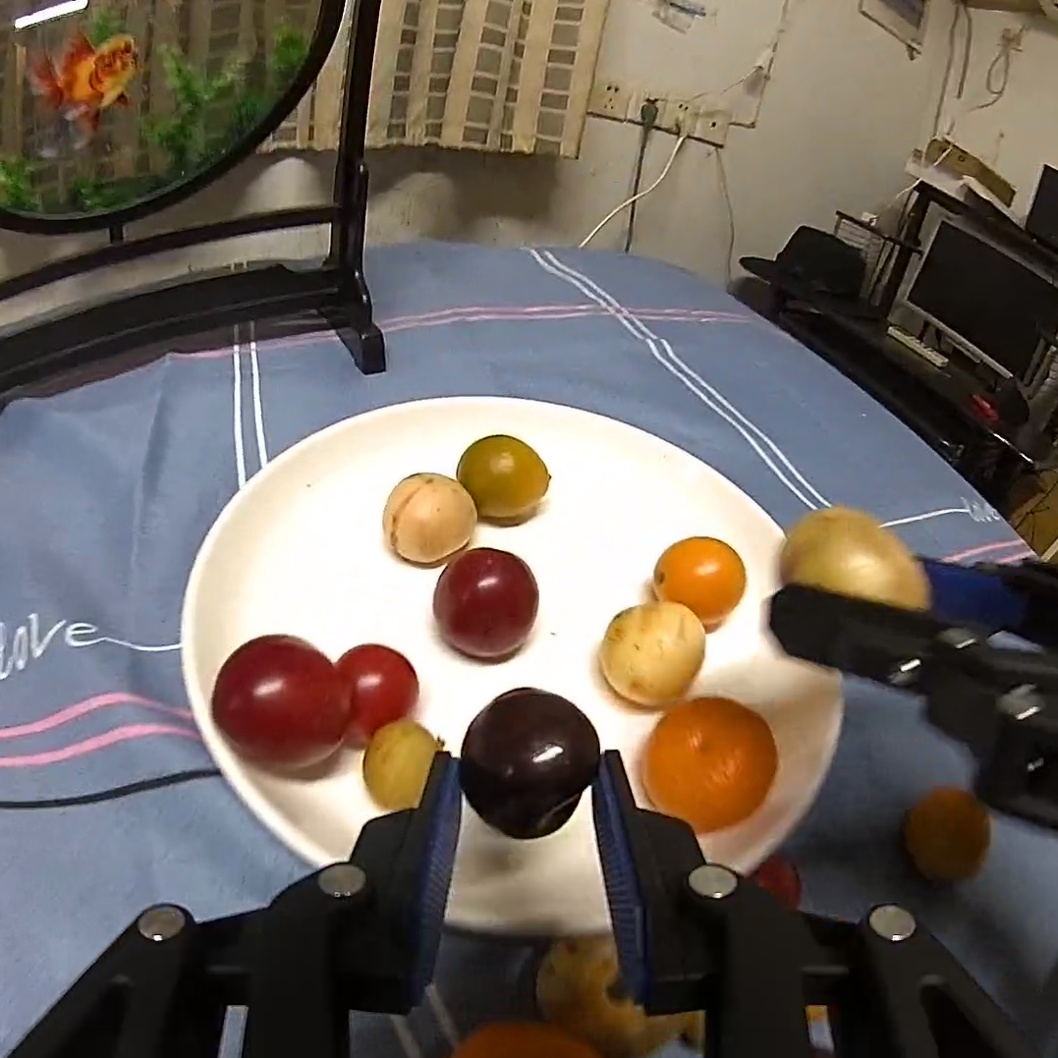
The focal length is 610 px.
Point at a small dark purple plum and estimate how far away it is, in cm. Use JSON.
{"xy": [529, 762], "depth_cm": 10.7}
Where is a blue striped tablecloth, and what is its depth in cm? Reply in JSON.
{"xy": [33, 541], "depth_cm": 22.9}
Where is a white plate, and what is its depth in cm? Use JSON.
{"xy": [289, 541], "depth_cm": 24.2}
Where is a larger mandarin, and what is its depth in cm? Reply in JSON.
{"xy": [711, 762], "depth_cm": 17.3}
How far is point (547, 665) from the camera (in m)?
0.23
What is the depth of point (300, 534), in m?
0.25
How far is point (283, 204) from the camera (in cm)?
78.5
